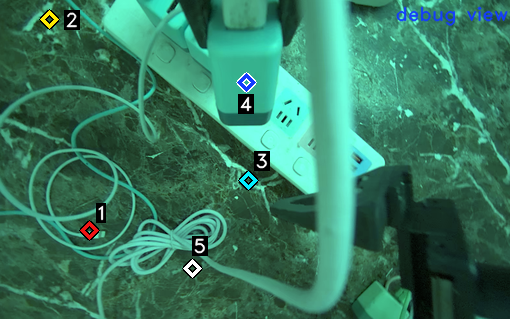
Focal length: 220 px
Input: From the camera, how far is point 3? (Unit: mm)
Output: 252 mm.
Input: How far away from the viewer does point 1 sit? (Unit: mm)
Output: 237 mm.
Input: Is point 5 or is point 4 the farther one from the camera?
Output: Point 5.
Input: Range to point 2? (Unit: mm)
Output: 212 mm.
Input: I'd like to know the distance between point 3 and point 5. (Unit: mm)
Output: 118 mm.
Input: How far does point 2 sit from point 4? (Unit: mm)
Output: 265 mm.
